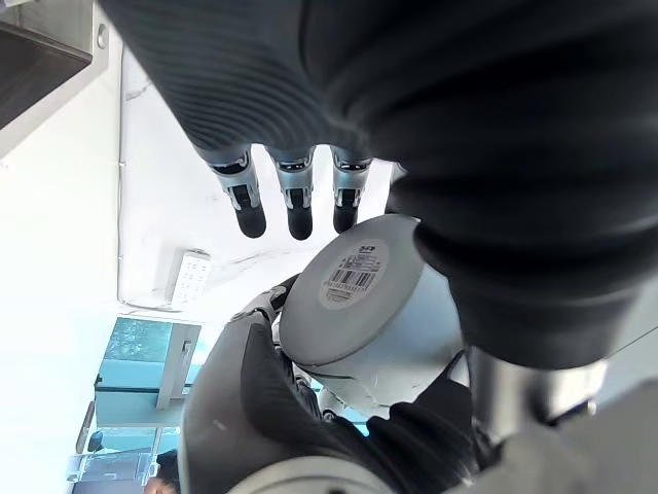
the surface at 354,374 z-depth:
9.5 cm.
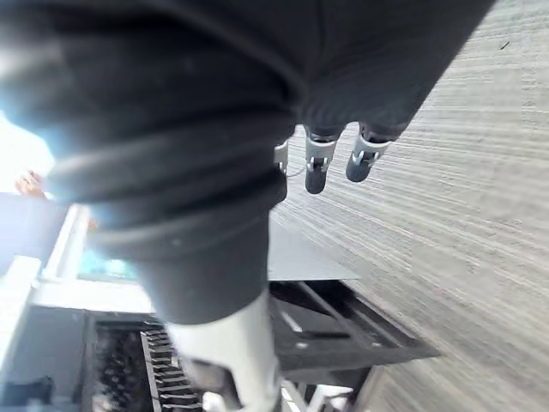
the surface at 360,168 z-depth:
18.4 cm.
